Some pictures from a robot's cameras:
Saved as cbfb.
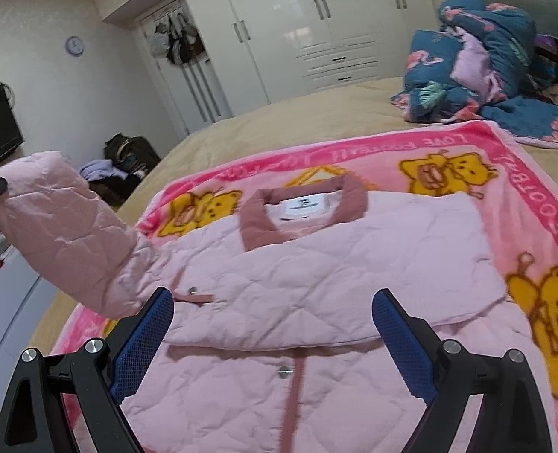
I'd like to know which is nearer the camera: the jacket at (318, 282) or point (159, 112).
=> I'd say the jacket at (318, 282).
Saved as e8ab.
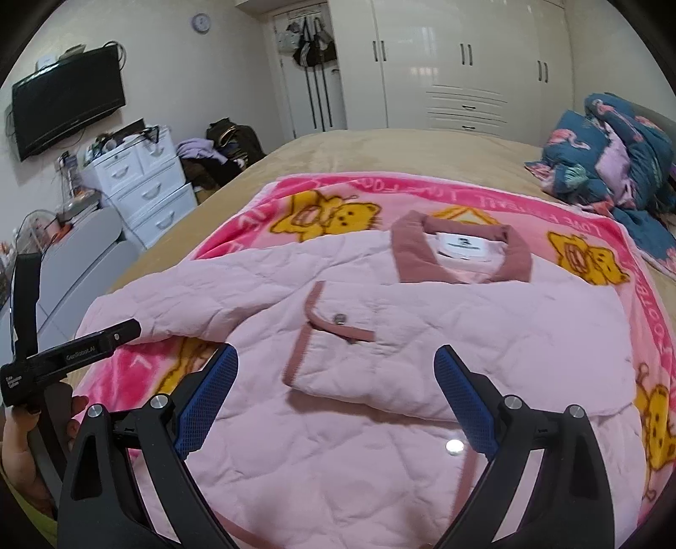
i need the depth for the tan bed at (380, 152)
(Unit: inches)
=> I'd estimate 38 inches.
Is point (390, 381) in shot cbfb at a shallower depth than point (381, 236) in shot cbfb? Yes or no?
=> Yes
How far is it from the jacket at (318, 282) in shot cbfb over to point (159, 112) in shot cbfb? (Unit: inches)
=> About 132 inches.
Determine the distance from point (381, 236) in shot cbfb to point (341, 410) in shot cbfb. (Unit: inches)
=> Close to 8 inches.
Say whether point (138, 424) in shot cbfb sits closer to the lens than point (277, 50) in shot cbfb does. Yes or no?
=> Yes
